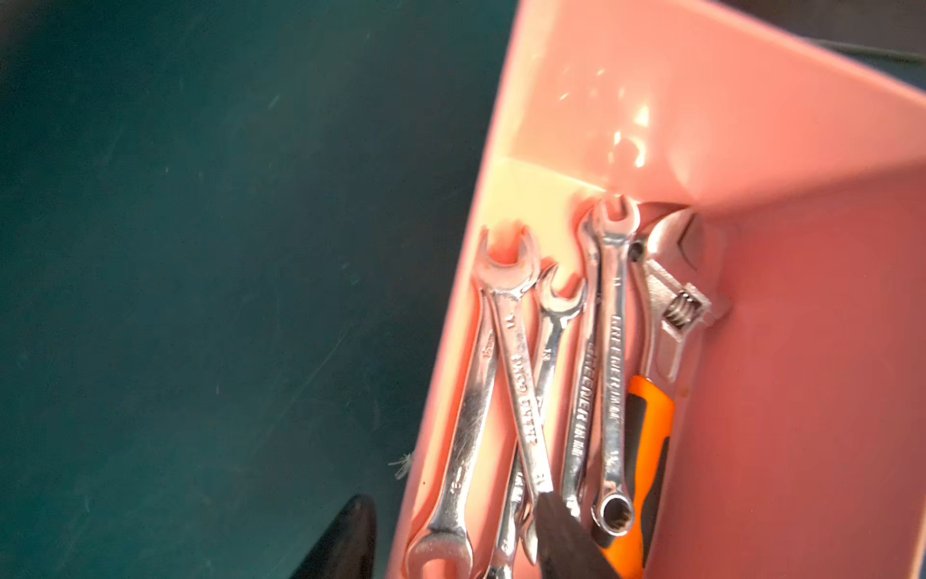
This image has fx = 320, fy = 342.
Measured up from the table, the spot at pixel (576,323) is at 0.0 cm.
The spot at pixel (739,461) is 2.6 cm above the table.
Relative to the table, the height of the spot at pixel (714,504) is 1.9 cm.
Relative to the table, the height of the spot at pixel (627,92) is 4.8 cm.
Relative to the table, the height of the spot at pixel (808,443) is 4.7 cm.
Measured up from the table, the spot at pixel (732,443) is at 2.1 cm.
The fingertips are 6.6 cm off the table.
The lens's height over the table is 16.0 cm.
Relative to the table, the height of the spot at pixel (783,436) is 3.9 cm.
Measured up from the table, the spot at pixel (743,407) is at 2.2 cm.
